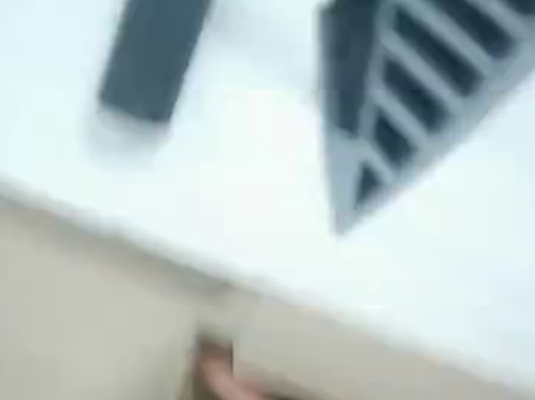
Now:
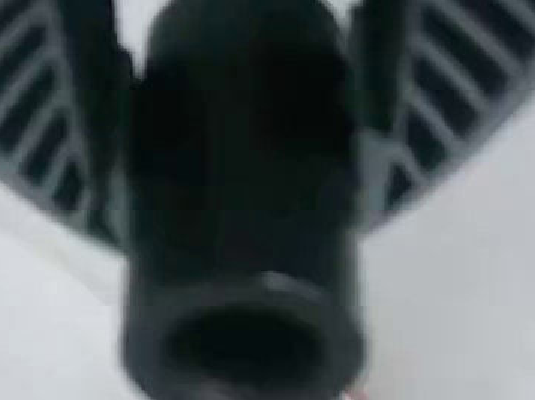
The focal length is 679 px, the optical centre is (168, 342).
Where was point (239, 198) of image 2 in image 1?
moved
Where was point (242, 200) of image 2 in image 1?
moved
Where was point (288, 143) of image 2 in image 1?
moved
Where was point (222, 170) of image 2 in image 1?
moved
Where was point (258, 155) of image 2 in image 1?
moved
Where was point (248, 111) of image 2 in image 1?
moved
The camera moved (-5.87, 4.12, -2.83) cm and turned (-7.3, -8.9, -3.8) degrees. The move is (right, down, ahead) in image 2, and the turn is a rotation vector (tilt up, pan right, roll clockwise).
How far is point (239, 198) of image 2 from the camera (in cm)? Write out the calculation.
In image 1: it moved, so can't triangulate
Depth by eye ~ 7.5 cm
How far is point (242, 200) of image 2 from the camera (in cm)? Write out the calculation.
In image 1: it moved, so can't triangulate
Depth by eye ~ 7.4 cm
